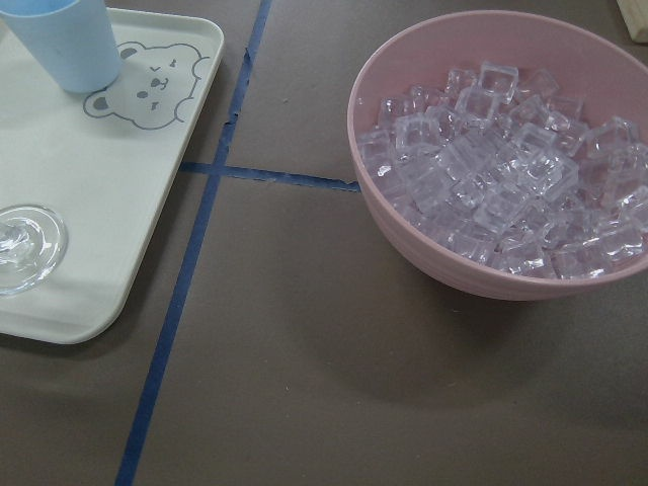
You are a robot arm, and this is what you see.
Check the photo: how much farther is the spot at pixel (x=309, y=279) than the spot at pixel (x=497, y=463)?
53 millimeters
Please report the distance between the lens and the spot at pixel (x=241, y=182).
365 millimeters
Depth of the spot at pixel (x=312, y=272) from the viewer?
330 millimeters
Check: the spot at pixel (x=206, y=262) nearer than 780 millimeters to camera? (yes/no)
yes
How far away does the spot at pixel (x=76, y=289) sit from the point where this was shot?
320 millimeters
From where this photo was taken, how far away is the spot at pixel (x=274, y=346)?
306 millimeters
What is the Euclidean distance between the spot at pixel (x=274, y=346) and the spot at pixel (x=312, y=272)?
58 millimeters
